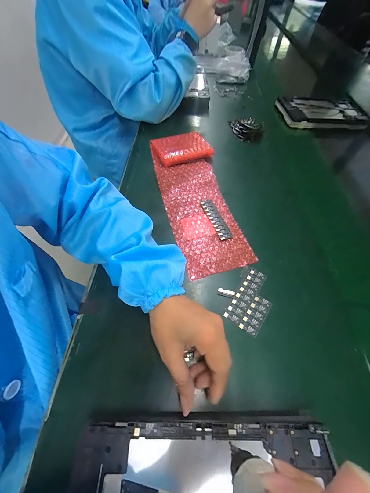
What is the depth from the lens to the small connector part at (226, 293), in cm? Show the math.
Opposite edges: (217, 290), (234, 295)
Physical size parallel to the image plane ≈ 2.7 cm
Size in pixels = √((234 - 217)² + (295 - 290)²) = 18 px
Focal length ≈ 200 px
Depth = focal length × physical size / size in pixels = 200 × 2.7 / 18 = 30.0 cm
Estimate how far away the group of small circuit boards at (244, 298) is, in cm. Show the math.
Opposite edges: (252, 267), (252, 336)
Physical size parallel to the image plane ≈ 10.2 cm
Size in pixels = 336 - 267 = 69 px
Depth = focal length × physical size / size in pixels = 200 × 10.2 / 69 = 29.6 cm
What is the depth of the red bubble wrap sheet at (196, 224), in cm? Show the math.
Opposite edges: (176, 134), (224, 271)
Physical size parallel to the image plane ≈ 30.0 cm
Size in pixels = √((224 - 176)² + (271 - 134)²) = 145 px
Depth = focal length × physical size / size in pixels = 200 × 30.0 / 145 = 41.4 cm
